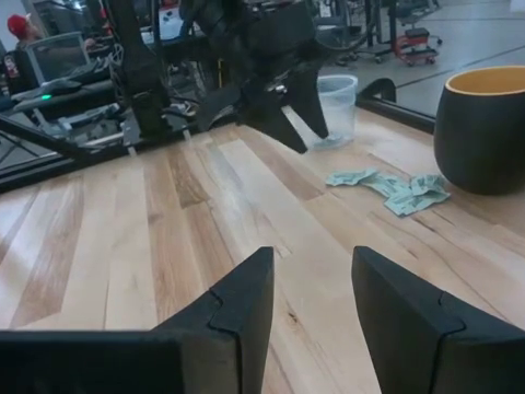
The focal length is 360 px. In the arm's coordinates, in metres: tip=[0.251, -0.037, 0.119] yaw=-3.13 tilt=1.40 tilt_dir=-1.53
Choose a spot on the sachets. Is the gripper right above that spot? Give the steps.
Sachets: pixel (394, 188)
Going straight down, the gripper lands: below the picture
Gap right in the picture ≈ 0.097 m
Gap up in the picture ≈ 0.264 m
Picture right, in the arm's axes = (cos(yaw), sin(yaw)) = (cos(-3.13), sin(-3.13)) = (-1.000, -0.012)
Picture up, in the arm's axes = (-sin(yaw), cos(yaw)) = (0.012, -1.000)
Move = gap right × picture right + gap up × picture up = 0.097 × (-1.000, -0.012) + 0.264 × (0.012, -1.000) = (-0.094, -0.265) m
New position = tip + move = (0.251, -0.037) + (-0.094, -0.265) = (0.157, -0.302) m
Distance to move = √((-0.094)² + (-0.265)²) = 0.281 m
Lined up (within 0.02 m)? 0.281 ≥ 0.02, so no
